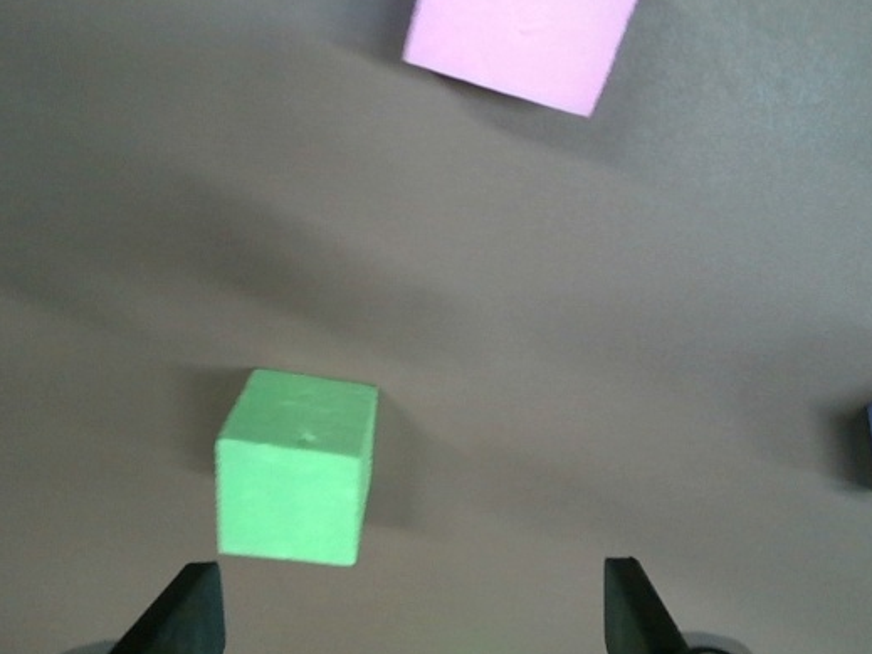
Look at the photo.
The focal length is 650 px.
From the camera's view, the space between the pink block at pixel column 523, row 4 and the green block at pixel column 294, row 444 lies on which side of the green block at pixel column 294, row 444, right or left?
right
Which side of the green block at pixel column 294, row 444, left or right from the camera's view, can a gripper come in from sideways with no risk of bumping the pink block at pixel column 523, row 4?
left
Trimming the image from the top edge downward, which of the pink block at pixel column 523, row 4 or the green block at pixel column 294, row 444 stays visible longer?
the green block
